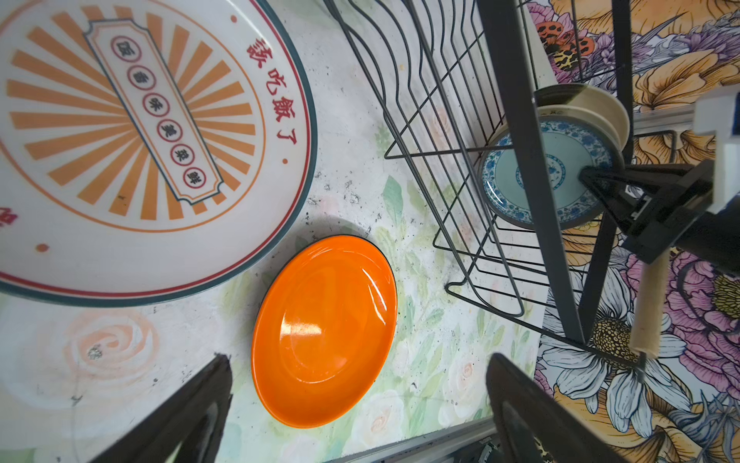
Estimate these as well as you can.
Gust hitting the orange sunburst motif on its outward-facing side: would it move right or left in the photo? right
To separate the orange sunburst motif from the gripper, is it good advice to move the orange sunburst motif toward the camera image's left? yes
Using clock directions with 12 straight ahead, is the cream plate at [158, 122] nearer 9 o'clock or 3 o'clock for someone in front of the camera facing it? 3 o'clock
